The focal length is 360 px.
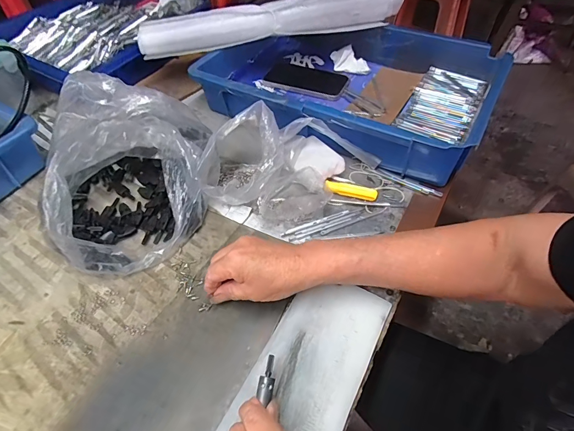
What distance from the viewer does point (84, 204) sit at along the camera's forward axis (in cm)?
47.0

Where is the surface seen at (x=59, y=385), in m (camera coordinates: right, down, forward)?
(-0.214, 0.160, 0.336)

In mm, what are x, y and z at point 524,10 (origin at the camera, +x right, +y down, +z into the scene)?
(1009, -871, 1518)

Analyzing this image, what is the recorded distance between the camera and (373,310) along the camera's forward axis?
36.2cm

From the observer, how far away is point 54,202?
1.181 feet

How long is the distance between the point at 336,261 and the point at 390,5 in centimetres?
46.7

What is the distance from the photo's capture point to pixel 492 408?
29.8cm

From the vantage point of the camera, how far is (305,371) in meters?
0.33

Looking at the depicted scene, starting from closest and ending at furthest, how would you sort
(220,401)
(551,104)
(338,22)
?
1. (220,401)
2. (338,22)
3. (551,104)

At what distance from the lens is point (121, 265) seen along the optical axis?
400 millimetres

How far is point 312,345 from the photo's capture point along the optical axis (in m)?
0.34

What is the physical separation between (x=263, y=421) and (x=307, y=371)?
76 millimetres

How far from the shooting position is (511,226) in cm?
31.2

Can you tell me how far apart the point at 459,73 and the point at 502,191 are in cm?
82.3

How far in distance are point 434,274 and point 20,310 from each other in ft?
1.40

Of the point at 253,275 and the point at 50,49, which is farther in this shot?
the point at 50,49

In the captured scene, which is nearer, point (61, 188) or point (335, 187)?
point (61, 188)

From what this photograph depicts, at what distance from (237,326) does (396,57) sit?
52.8cm

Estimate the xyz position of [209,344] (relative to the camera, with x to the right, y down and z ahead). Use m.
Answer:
(-0.078, 0.129, 0.357)

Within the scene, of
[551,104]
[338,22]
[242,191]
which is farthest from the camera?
[551,104]

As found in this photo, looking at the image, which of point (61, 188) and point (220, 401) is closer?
point (220, 401)

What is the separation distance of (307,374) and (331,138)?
0.30 m

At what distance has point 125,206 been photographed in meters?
0.46
